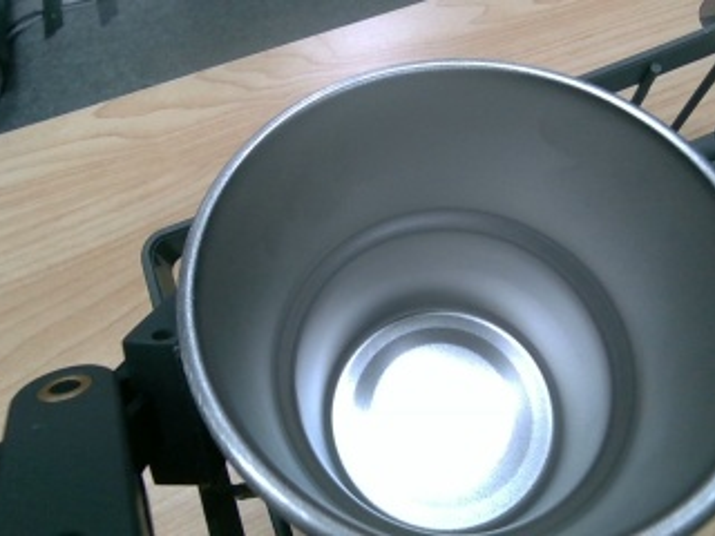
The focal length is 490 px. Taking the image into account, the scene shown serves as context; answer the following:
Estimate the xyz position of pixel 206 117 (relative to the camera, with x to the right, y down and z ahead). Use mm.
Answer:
(-76, -77, 255)

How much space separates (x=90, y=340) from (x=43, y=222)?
0.068 meters

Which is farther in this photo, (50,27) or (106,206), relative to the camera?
(50,27)

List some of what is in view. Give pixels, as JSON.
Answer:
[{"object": "steel cup", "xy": [477, 302]}]

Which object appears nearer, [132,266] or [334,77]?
[132,266]

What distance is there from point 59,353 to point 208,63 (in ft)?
3.597

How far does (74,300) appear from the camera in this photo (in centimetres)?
22.3

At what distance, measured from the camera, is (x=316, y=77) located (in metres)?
0.257

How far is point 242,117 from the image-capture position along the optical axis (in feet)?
0.829

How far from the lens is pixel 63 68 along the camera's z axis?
120.6 centimetres

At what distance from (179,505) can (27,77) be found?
1.349 meters

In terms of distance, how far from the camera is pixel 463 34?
25.8 centimetres

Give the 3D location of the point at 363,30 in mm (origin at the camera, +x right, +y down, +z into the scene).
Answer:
(3, -131, 268)

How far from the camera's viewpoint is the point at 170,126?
25.6cm

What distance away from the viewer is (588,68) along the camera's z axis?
0.240 m

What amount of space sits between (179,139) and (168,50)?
1104 millimetres

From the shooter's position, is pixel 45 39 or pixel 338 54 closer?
pixel 338 54

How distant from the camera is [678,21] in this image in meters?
0.245
